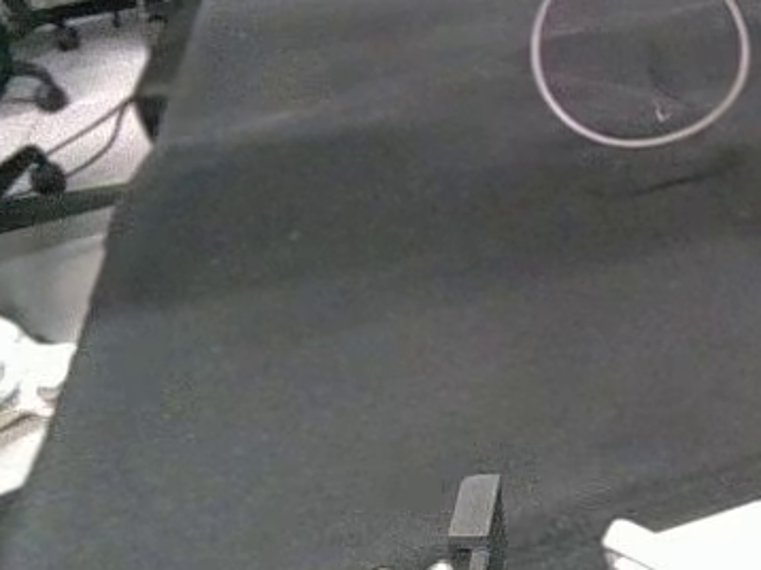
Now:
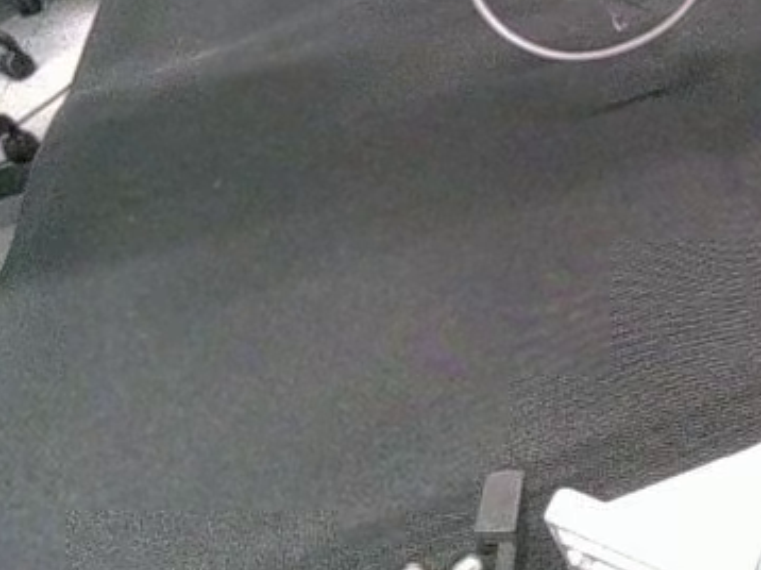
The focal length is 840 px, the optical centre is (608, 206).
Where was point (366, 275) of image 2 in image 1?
[431, 327]
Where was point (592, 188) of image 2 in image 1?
[634, 262]
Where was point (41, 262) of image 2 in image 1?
[131, 296]
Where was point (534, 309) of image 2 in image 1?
[582, 367]
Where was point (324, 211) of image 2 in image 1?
[392, 266]
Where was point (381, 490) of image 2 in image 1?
[444, 518]
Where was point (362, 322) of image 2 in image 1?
[427, 368]
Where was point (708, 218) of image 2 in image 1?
[739, 295]
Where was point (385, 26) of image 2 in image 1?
[447, 101]
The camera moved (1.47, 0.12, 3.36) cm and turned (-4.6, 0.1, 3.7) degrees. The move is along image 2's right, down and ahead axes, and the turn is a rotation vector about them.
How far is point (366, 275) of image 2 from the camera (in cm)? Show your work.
Same point in image 1: (431, 327)
Lens distortion: small
Corrected for the turn = (431, 327) rotated by (4.6, -0.1, -3.7) degrees = (437, 270)
Disparity in x = 437 - 366 = 71 px
Pixels from centre = 437 - 608 = -171 px
Depth = (focal length · move right - pixels from centre · move ahead) / disparity = (840 · 1.47 - (-171) · 3.36) / 71 = (1234.8 - (-574.56)) / 71 = 1809.36 / 71 = 25.5 cm
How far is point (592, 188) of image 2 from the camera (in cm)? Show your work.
Same point in image 1: (634, 262)
Lens distortion: small
Corrected for the turn = (634, 262) rotated by (4.6, -0.1, -3.7) degrees = (634, 193)
Disparity in x = 634 - 592 = 42 px
Pixels from centre = 634 - 608 = 26 px
Depth = (focal length · move right - pixels from centre · move ahead) / disparity = (840 · 1.47 - 26 · 3.36) / 42 = (1234.8 - 87.36) / 42 = 1147.44 / 42 = 27.3 cm
